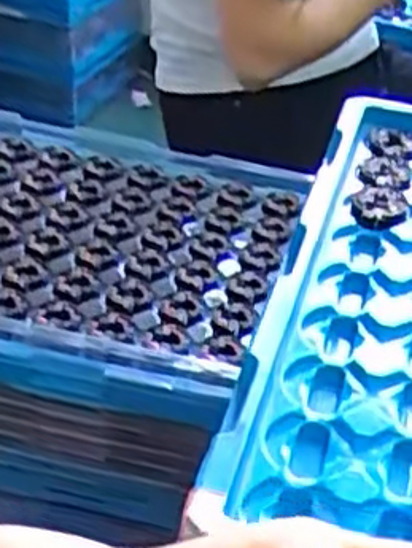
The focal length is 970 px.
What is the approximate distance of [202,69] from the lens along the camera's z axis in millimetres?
1161

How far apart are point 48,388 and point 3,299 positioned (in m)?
0.075

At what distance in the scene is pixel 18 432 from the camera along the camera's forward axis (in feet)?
2.250

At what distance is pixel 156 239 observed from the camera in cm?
75.8

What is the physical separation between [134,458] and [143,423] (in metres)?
0.040

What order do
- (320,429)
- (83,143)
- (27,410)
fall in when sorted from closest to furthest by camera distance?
(320,429)
(27,410)
(83,143)

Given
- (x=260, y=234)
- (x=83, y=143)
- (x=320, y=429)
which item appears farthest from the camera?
(x=83, y=143)

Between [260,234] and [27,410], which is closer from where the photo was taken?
[27,410]

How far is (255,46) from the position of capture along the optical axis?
3.502 feet

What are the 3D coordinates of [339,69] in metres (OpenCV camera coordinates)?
(0.160, -0.242, 1.176)

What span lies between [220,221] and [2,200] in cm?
17.1

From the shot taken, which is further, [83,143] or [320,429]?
[83,143]

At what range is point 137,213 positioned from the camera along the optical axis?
30.77 inches

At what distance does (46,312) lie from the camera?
67.2 cm

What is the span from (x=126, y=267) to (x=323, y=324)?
0.289m

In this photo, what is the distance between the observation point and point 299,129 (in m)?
1.143

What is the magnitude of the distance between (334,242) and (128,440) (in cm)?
23.6

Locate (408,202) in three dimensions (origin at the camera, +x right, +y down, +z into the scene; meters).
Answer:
(0.112, -0.040, 0.535)

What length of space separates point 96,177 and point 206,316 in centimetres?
20.1

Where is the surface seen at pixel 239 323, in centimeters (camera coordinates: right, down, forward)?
(2.3, 3.4, 67.4)

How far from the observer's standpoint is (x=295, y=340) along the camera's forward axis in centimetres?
44.1

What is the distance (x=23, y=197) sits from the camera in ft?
2.605
